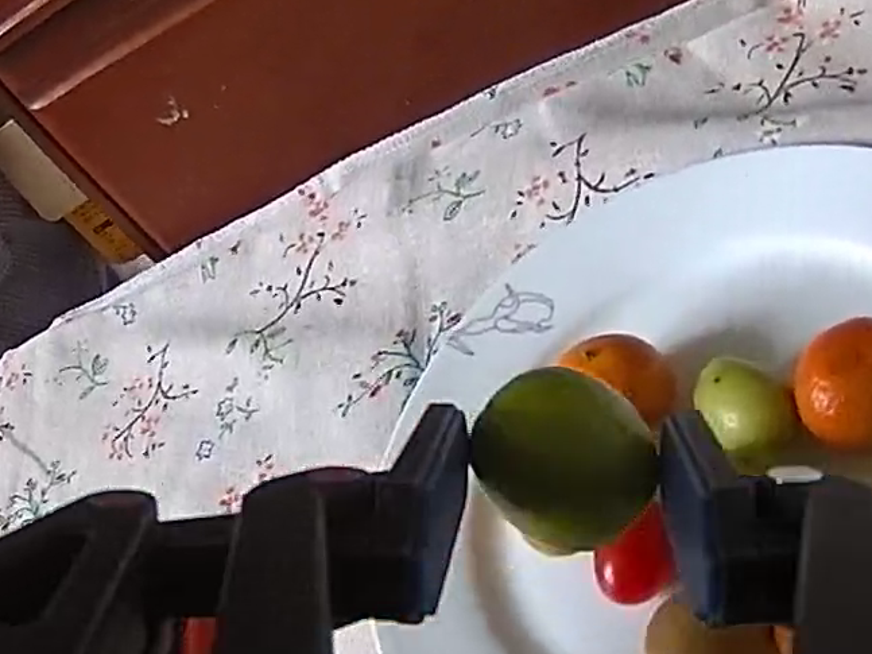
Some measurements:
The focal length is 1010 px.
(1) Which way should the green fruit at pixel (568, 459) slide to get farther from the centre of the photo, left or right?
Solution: Right
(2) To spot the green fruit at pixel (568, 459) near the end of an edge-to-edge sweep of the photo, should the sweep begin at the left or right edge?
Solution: Left
